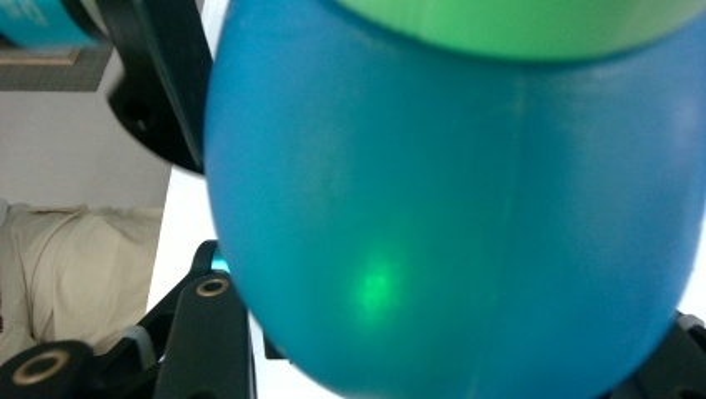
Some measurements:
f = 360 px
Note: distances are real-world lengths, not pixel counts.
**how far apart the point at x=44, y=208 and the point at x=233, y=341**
19.2 in.

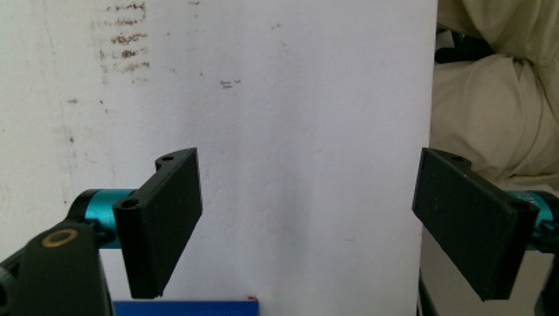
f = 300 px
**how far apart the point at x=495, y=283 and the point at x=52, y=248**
3.9 in.

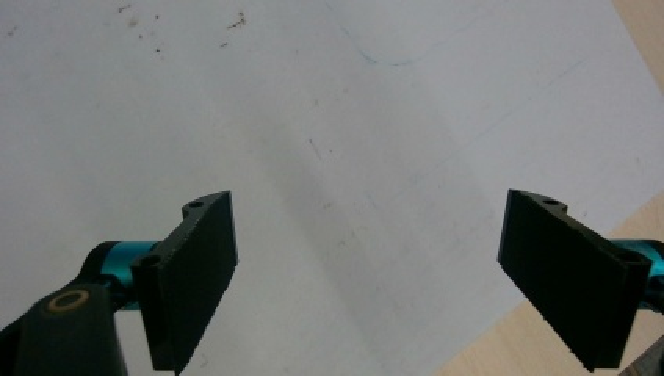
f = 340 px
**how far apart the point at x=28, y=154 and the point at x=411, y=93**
9.8 in.

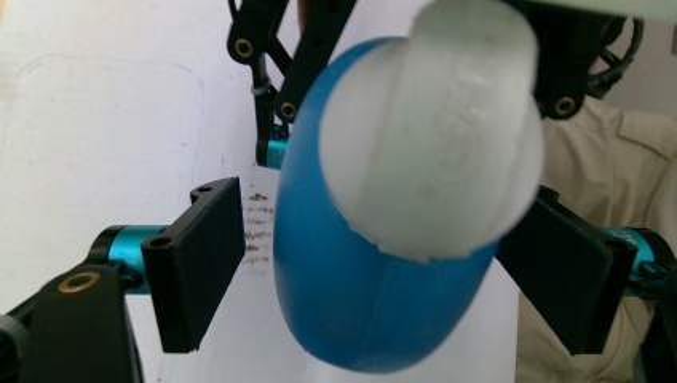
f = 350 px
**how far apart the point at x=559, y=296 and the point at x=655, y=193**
18.0 in.

